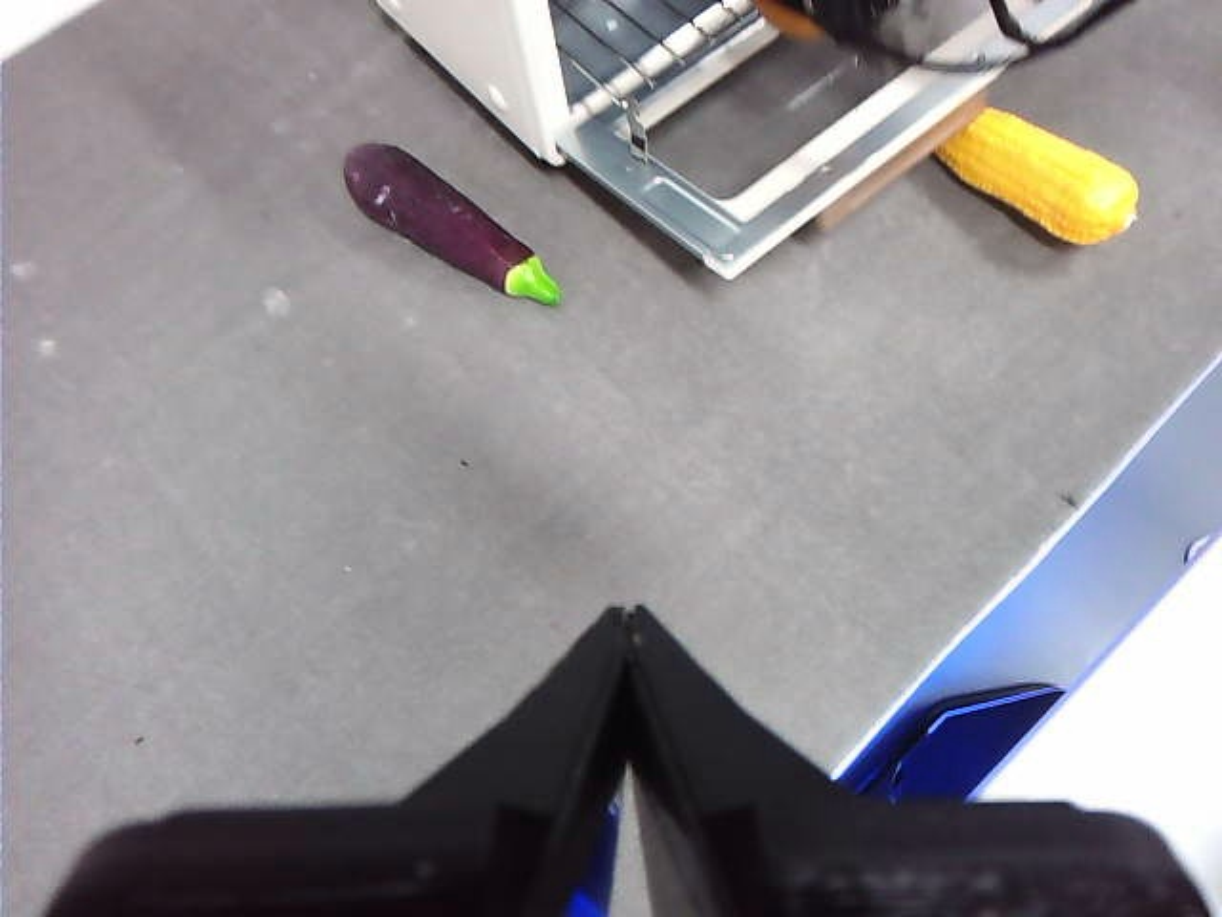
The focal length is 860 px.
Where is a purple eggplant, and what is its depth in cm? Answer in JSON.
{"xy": [396, 190], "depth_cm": 53.3}
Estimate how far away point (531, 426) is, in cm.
50.4
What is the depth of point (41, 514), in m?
0.510
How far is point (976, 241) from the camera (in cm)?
52.4
